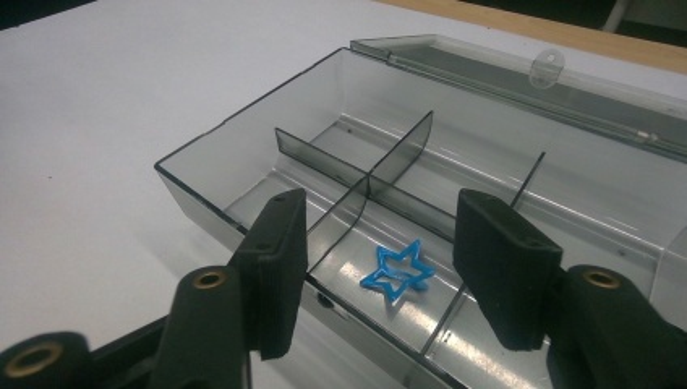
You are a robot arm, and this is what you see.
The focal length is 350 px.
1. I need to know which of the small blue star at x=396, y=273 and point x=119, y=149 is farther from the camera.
point x=119, y=149
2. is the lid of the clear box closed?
no, the lid is open.
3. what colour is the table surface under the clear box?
white or light grey
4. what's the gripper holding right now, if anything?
it isn't holding anything, the fingers are open and empty.
